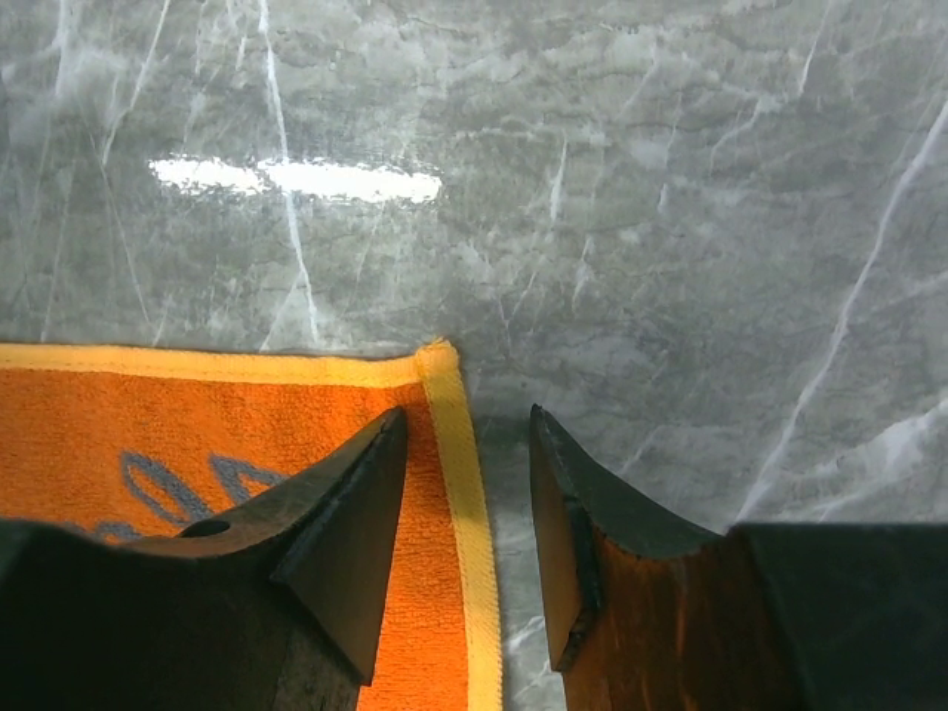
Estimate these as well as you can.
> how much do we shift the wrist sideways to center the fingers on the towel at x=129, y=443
Best guess: 93 mm left.
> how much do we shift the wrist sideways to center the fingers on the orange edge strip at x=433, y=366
Best guess: 8 mm left.
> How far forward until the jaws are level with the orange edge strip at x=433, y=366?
It's 11 mm.
